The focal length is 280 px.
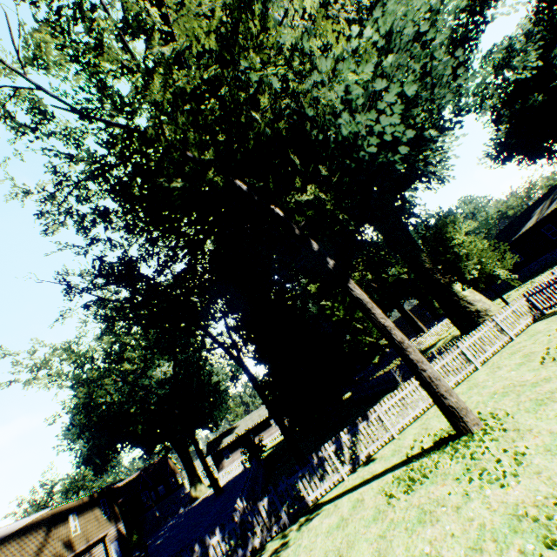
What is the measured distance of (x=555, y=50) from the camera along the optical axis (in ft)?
100

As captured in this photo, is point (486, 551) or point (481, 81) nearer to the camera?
point (486, 551)

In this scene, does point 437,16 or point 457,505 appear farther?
point 437,16

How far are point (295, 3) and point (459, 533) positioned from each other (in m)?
15.4

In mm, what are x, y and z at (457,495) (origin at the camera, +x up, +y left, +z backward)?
(-4282, -3527, -5492)

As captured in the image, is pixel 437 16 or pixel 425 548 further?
pixel 437 16

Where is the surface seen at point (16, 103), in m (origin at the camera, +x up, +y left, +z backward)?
(6.25, 9.36, -9.93)

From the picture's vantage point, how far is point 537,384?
24.9ft

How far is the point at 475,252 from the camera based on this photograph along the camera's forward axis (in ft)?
56.3

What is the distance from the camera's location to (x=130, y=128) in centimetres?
989

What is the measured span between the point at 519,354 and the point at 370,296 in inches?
1907

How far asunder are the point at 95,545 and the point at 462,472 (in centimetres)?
2649

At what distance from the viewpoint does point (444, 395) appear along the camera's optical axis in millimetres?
7730

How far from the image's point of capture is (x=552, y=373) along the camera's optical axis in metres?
7.61

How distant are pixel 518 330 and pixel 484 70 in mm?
28592

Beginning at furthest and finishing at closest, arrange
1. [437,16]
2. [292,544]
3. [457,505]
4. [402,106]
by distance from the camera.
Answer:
1. [437,16]
2. [402,106]
3. [292,544]
4. [457,505]

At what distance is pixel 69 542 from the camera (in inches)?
864

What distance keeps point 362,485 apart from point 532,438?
17.1 feet

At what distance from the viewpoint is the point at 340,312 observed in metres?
52.3

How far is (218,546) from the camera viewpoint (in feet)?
30.4

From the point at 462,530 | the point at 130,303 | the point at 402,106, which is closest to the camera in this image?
the point at 462,530

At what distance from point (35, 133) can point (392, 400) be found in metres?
16.2

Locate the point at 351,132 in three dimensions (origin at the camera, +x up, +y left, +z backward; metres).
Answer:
(7.20, -3.59, -13.75)
